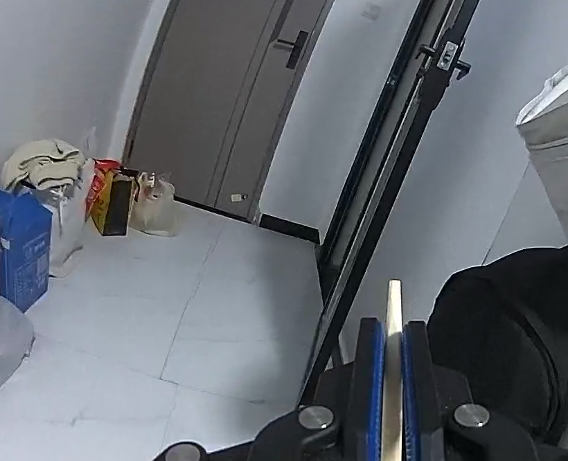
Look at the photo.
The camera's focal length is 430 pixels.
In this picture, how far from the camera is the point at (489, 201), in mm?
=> 757 mm.
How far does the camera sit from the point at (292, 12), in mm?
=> Roughly 2066 mm.
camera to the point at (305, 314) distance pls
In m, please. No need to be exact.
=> About 1.67 m.
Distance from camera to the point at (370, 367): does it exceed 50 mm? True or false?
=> true
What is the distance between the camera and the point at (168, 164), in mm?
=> Depth: 2361 mm.
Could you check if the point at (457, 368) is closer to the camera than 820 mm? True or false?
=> true
